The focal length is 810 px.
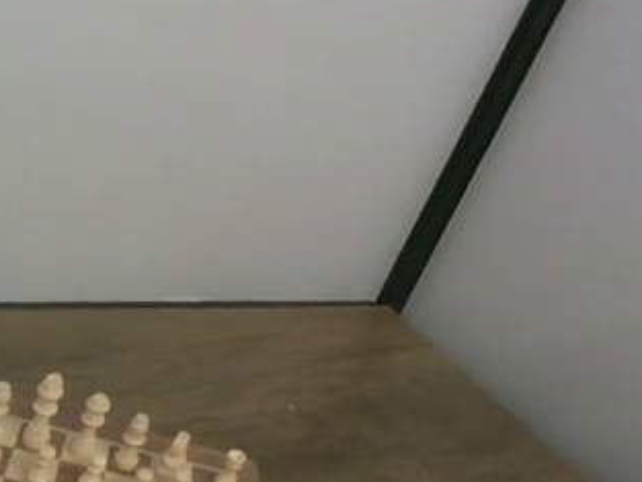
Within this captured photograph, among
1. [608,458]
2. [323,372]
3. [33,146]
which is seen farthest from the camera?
[608,458]

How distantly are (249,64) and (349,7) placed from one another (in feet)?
0.40

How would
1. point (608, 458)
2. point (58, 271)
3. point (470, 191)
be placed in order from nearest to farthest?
point (58, 271)
point (608, 458)
point (470, 191)

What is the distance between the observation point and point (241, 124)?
0.81 meters

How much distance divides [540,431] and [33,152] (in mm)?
646

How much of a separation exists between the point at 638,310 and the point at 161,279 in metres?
0.52

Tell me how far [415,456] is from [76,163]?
16.21 inches

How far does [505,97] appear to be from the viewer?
100.6 cm

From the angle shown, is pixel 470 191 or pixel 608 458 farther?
pixel 470 191

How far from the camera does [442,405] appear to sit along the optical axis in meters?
0.86

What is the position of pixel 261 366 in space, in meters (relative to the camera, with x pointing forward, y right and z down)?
(0.788, -0.059, 0.124)

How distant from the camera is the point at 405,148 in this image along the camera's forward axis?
3.234ft

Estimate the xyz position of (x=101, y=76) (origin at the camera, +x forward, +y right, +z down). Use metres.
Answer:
(0.690, -0.186, -0.138)

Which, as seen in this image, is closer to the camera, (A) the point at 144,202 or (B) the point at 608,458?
(A) the point at 144,202

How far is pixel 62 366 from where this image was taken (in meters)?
0.66

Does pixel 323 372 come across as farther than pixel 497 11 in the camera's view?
No

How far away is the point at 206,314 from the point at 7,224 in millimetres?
225

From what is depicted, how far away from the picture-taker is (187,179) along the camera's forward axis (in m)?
0.81

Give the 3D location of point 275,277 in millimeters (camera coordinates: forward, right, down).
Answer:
(963, -55, 45)

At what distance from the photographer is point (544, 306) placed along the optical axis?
0.96m

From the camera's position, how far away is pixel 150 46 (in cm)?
70.5

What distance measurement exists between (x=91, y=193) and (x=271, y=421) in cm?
26.7

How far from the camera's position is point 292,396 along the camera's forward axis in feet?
2.49
